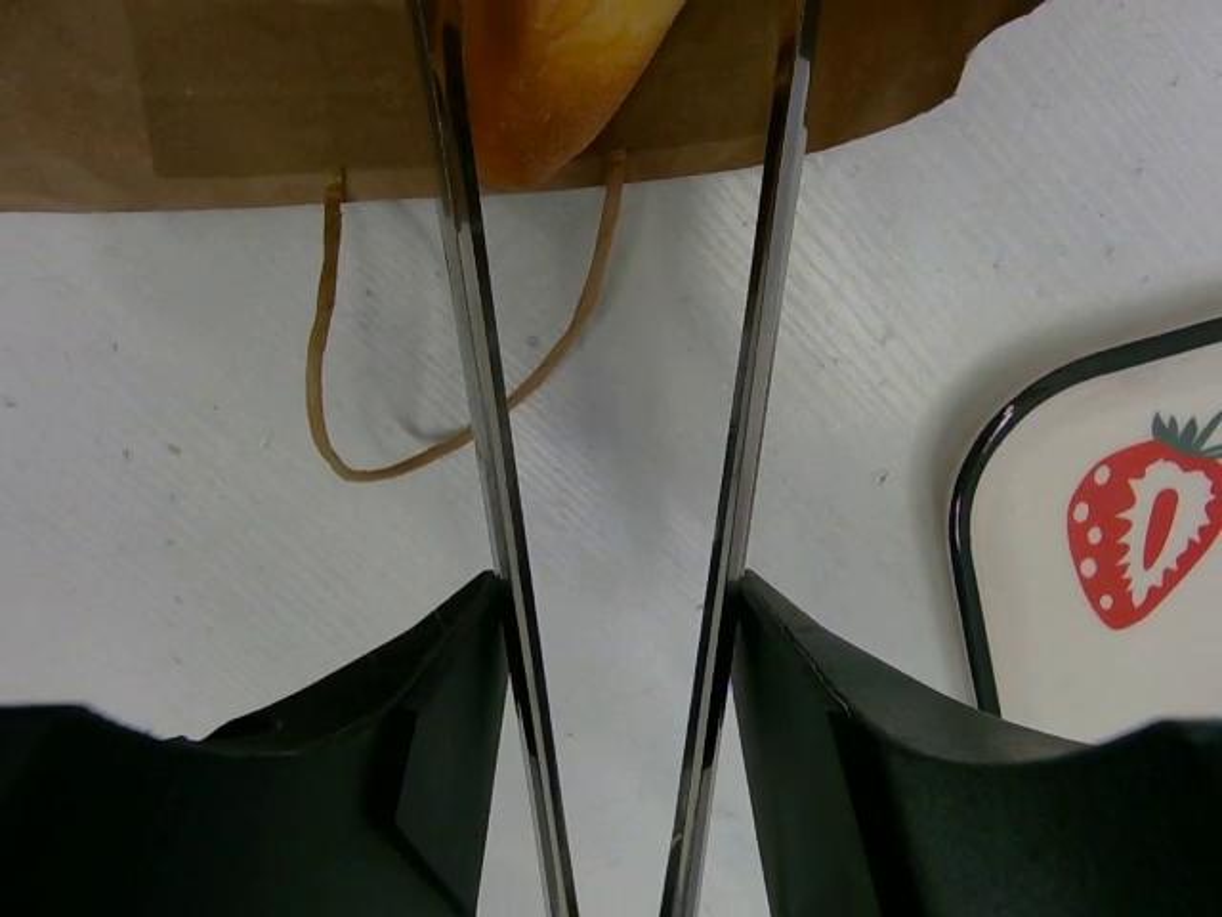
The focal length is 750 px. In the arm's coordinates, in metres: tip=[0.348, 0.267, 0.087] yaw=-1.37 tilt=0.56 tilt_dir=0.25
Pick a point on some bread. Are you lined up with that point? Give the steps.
Bread: pixel (554, 65)
Spot straight below the gripper: (629, 451)
Gap right in the image ≈ -0.014 m
Gap up in the image ≈ 0.094 m
Image right, in the arm's axes = (cos(yaw), sin(yaw)) = (cos(-1.37), sin(-1.37)) = (0.199, -0.980)
Image up, in the arm's axes = (-sin(yaw), cos(yaw)) = (0.980, 0.199)
Move = gap right × image right + gap up × image up = -0.014 × (0.199, -0.980) + 0.094 × (0.980, 0.199) = (0.089, 0.032) m
New position = tip + move = (0.348, 0.267) + (0.089, 0.032) = (0.437, 0.299) m
Distance to move = √(0.089² + 0.032²) = 0.095 m
Lined up (within 0.02 m)? 0.095 ≥ 0.02, so no
